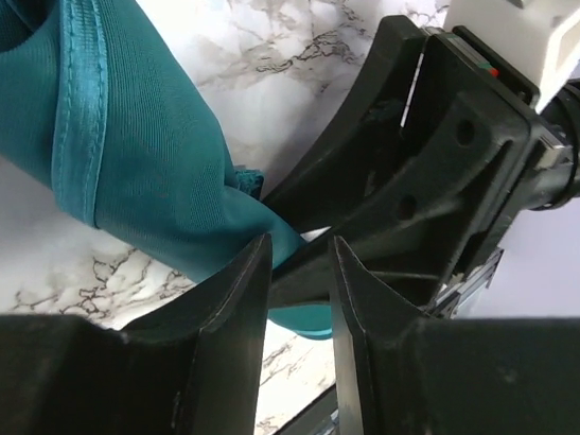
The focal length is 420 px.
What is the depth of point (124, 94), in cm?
10.3
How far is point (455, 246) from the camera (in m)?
0.154
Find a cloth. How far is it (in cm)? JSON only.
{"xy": [86, 101], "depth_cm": 9.8}
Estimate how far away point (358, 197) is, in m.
0.204
